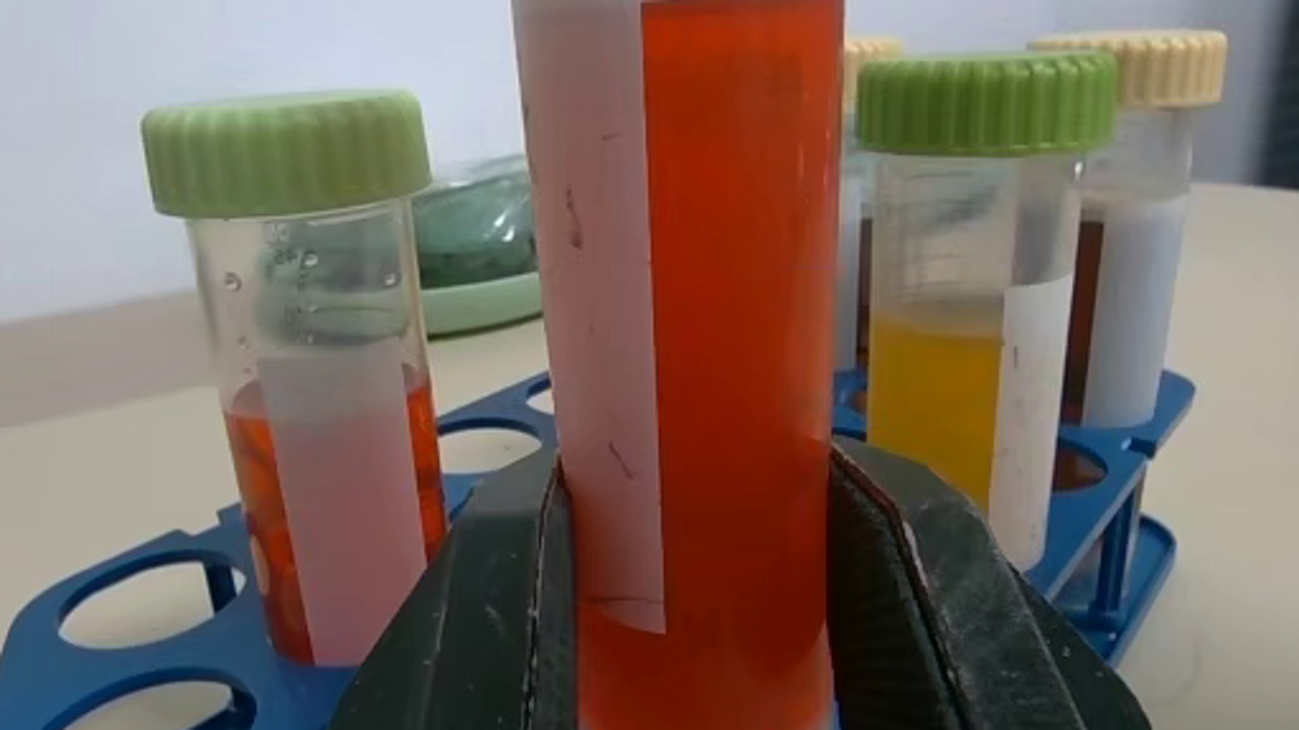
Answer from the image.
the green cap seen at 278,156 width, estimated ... 1.3 cm.
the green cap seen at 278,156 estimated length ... 3.3 cm.
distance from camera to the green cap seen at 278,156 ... 11.5 cm.
